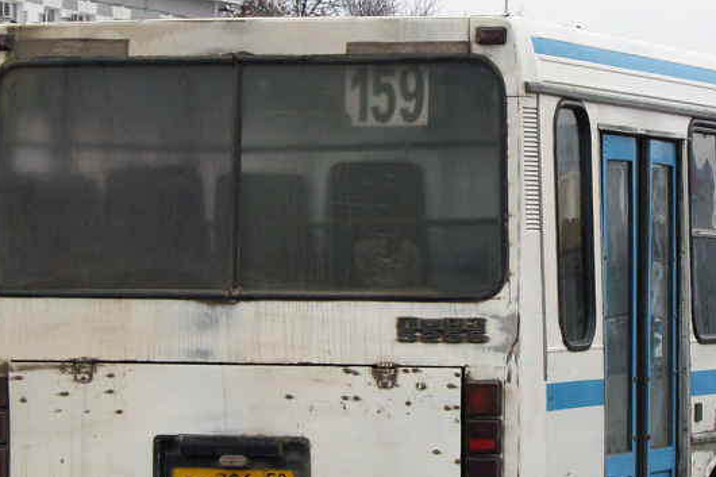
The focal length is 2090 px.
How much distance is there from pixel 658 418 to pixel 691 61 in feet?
5.36

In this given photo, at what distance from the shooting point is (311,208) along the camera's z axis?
25.6 ft

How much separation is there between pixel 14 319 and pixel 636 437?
2488 mm

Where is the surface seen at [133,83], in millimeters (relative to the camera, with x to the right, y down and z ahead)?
(-859, -596, 8079)

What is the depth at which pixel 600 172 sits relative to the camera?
8.04 metres

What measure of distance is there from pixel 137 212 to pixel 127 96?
45 cm

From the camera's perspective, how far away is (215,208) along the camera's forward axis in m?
7.90

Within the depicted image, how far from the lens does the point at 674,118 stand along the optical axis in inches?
345

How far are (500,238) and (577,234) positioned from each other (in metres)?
0.50

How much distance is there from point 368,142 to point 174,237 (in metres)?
0.83

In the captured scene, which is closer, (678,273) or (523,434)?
(523,434)

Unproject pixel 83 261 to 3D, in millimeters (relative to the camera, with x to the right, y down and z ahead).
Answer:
(-1048, 88, 8077)

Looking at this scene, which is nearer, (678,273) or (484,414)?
(484,414)

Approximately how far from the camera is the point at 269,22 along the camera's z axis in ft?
25.7

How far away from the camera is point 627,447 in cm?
825

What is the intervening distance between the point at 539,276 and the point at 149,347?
4.90ft

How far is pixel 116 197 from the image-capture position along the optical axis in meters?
8.08

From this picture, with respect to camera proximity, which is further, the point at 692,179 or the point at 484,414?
the point at 692,179

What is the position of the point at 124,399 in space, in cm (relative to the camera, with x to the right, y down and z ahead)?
(-86, 60, 786)

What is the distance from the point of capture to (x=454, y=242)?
757cm

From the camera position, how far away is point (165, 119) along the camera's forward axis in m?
8.02
